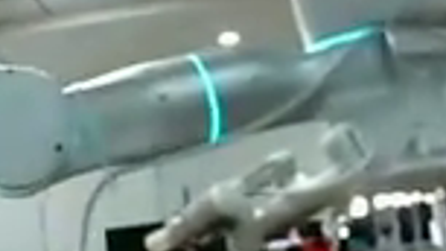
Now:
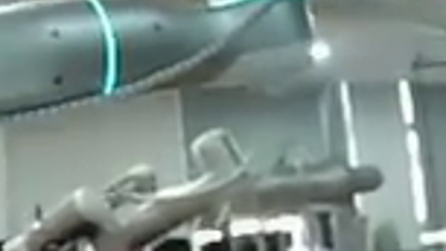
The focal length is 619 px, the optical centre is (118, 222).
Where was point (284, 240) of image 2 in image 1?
[423, 214]
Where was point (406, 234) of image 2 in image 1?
out of view
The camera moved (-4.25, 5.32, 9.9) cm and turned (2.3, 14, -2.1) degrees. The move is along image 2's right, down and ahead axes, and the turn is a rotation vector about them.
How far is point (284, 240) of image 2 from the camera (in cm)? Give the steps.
Same point in image 1: (423, 214)
Lens distortion: too large to triangulate
Estimated depth ≈ 494.7 cm
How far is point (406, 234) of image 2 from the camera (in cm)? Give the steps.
Same point in image 1: out of view, so can't triangulate
Estimated depth ≈ 454.5 cm
